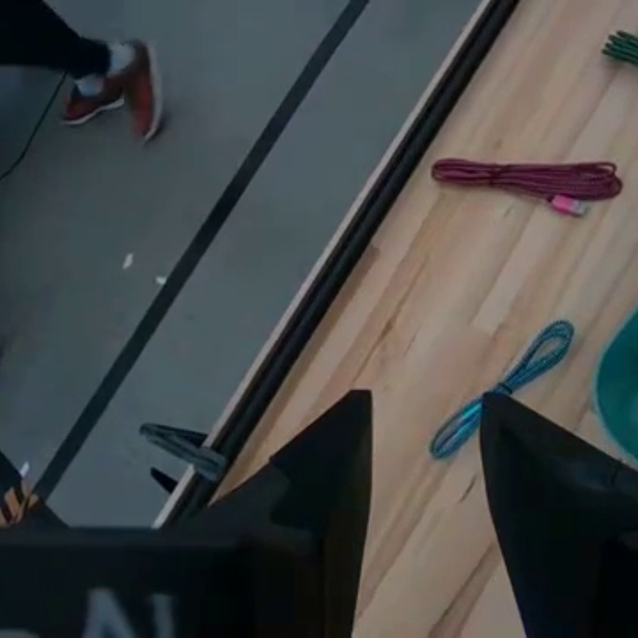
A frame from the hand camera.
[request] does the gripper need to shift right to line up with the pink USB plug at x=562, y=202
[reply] Yes.
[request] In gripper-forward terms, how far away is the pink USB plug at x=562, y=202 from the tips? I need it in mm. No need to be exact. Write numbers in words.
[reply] Four hundred fifteen millimetres.
